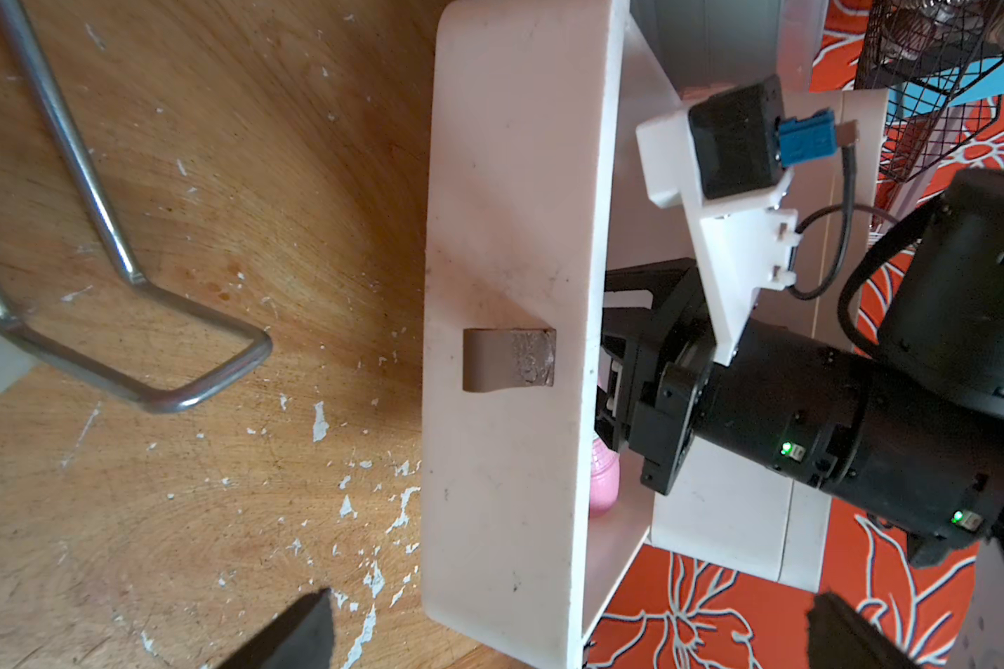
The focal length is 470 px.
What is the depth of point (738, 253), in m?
0.16
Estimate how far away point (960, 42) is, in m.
0.34
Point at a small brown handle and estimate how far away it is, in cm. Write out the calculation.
Location: (508, 359)
Edge pixels: (463, 360), (555, 360)
Size in the image = 555 - 463 = 92 px
True size ≈ 3.1 cm
Distance = focal length * true size / size in the image = 470 * 3.1 / 92 = 15.8 cm
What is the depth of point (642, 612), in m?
0.80
